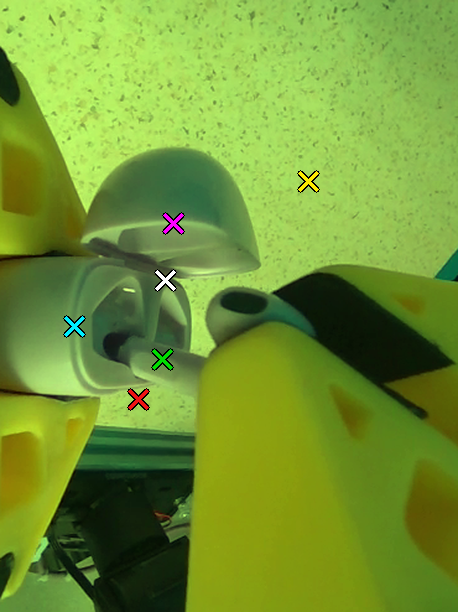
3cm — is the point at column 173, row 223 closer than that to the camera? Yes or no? no
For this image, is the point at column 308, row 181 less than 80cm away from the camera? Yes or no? yes
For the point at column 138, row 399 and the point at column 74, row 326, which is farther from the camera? the point at column 138, row 399
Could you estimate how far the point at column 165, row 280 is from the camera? 9cm
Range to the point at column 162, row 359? 7cm
